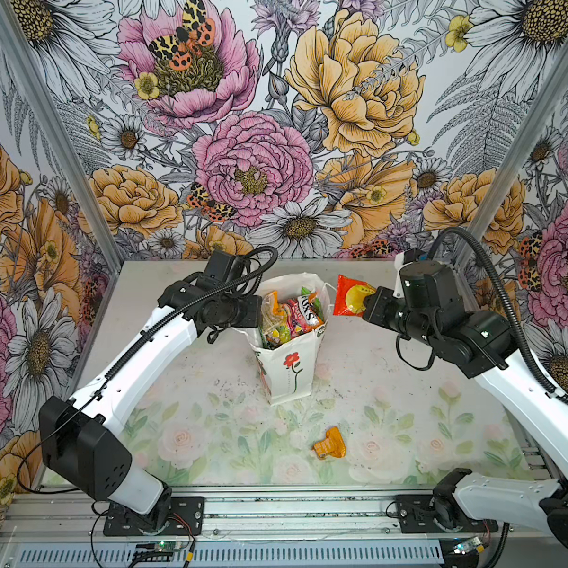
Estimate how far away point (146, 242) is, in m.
1.203
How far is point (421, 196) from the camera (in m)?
1.085
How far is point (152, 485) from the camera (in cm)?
62.3
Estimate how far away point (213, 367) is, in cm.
97.9
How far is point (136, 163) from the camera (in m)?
0.985
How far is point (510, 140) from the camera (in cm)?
95.7
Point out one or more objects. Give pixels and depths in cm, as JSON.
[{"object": "white slotted cable duct", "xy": [419, 552], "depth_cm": 72.3}, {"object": "small green circuit board", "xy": [462, 548], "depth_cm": 72.9}, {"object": "small orange snack packet", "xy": [333, 446], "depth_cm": 83.8}]
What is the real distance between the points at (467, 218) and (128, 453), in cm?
115.4
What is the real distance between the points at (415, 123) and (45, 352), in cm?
109.0
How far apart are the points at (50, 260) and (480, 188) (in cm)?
121.0
